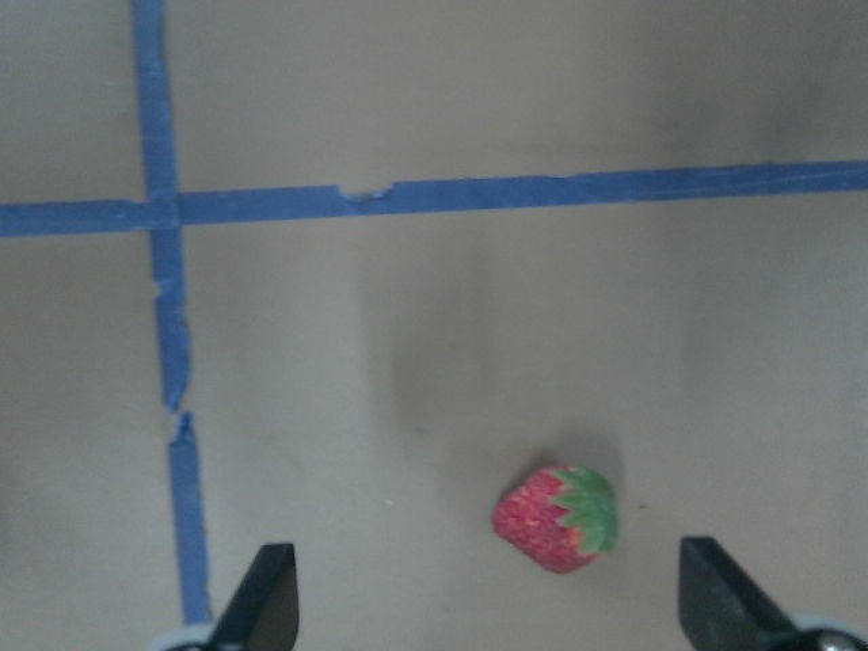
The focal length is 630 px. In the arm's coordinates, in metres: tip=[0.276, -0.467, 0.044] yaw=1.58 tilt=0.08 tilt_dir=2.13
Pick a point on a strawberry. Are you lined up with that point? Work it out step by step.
Strawberry: at (559, 518)
Going straight down, the gripper lands at: (463, 491)
Gap right in the picture ≈ 0.026 m
Gap up in the picture ≈ 0.000 m
Picture right, in the arm's axes = (cos(yaw), sin(yaw)) = (cos(1.58), sin(1.58)) = (-0.009, 1.000)
Picture up, in the arm's axes = (-sin(yaw), cos(yaw)) = (-1.000, -0.009)
Move = gap right · picture right + gap up · picture up = 0.026 · (-0.009, 1.000) + 0.000 · (-1.000, -0.009) = (0.000, 0.026) m
Goal = tip + move = (0.276, -0.467) + (0.000, 0.026) = (0.276, -0.441) m
Distance to move = √(0.000² + 0.026²) = 0.026 m
Lined up (within 0.02 m)? 0.026 ≥ 0.02, so no
